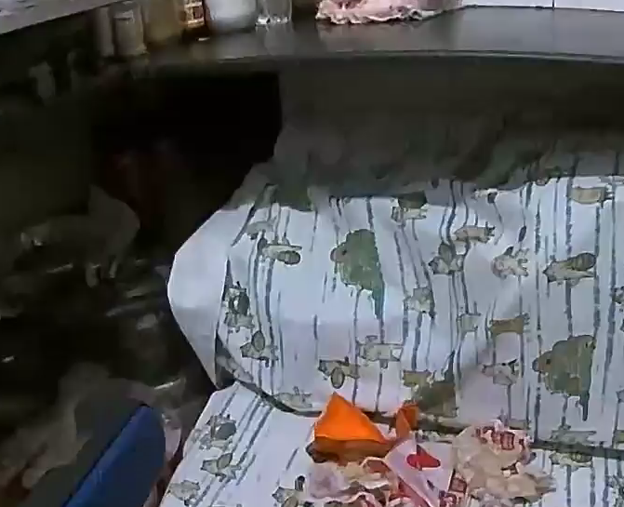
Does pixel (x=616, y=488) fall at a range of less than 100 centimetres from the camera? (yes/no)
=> yes
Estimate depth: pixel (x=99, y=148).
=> 100.2 centimetres
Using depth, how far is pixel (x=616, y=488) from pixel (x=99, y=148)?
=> 98.3 centimetres
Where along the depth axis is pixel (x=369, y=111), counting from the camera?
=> 89.5 centimetres
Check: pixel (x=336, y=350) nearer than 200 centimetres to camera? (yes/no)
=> yes
